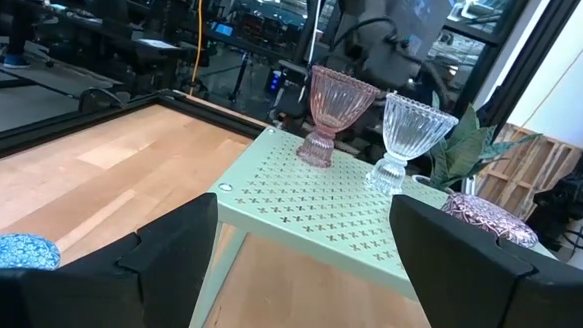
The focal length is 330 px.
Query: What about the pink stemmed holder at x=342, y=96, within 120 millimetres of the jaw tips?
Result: No.
